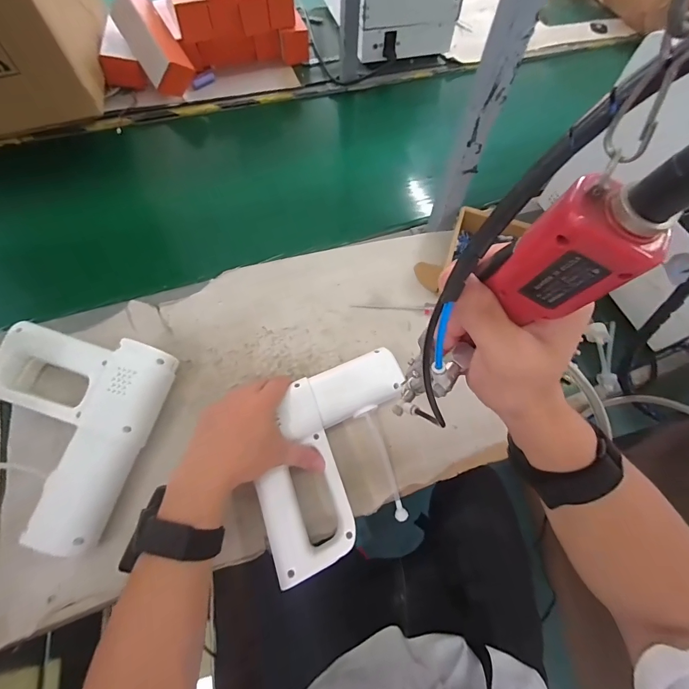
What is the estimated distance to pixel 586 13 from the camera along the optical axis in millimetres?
917

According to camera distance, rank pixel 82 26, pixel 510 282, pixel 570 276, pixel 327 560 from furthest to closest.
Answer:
pixel 82 26 > pixel 327 560 > pixel 510 282 > pixel 570 276

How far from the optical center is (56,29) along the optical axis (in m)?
0.538

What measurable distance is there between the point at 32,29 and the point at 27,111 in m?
0.122

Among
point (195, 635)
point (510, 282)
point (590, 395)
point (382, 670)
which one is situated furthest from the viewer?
point (382, 670)

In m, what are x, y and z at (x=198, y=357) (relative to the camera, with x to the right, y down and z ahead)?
(-0.191, 0.013, 0.499)

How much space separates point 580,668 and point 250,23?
1207 mm

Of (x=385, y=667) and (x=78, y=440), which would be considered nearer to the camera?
(x=78, y=440)

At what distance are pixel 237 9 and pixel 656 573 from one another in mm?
1012

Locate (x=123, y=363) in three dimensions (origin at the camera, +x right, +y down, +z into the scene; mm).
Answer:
(-246, 18, 430)

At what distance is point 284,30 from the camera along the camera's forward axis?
0.745 meters

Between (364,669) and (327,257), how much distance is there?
0.534m

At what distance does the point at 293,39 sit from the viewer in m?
0.754

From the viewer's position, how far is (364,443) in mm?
464

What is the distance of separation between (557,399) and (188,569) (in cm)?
30.1

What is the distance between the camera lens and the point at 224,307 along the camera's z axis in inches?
20.41

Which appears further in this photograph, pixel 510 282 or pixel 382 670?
pixel 382 670

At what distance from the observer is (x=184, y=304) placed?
52.3 centimetres

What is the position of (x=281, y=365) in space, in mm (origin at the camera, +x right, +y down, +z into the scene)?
(-82, 23, 501)

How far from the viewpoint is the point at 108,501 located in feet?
1.349

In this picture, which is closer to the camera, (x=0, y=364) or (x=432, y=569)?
(x=0, y=364)

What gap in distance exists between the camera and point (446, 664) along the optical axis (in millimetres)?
488

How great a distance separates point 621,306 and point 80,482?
717mm
